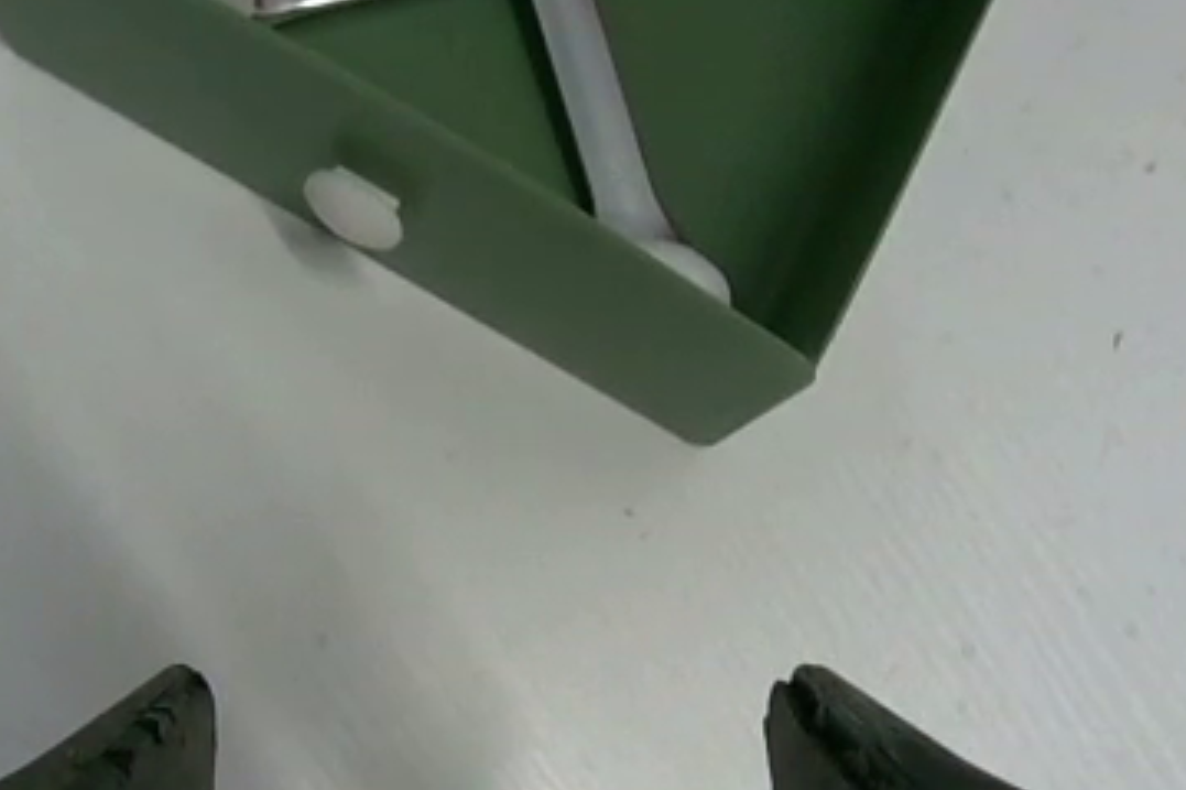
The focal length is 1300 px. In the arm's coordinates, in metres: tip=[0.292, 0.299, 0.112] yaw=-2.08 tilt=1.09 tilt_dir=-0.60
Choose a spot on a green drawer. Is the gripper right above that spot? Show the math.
Green drawer: at (791, 38)
Going straight down, the gripper lands at: (396, 748)
Error right in the picture ≈ 0.093 m
Error up in the picture ≈ 0.170 m
Picture right, in the arm's axes = (cos(yaw), sin(yaw)) = (cos(-2.08), sin(-2.08)) = (-0.487, -0.873)
Picture up, in the arm's axes = (-sin(yaw), cos(yaw)) = (0.873, -0.487)
Move = error right * picture right + error up * picture up = 0.093 * (-0.487, -0.873) + 0.170 * (0.873, -0.487) = (0.103, -0.164) m
Goal = tip + move = (0.292, 0.299) + (0.103, -0.164) = (0.395, 0.135) m
Distance to move = sqrt(0.103^2 + (-0.164)^2) = 0.194 m
Lined up (within 0.02 m)? 0.194 >= 0.02, so no
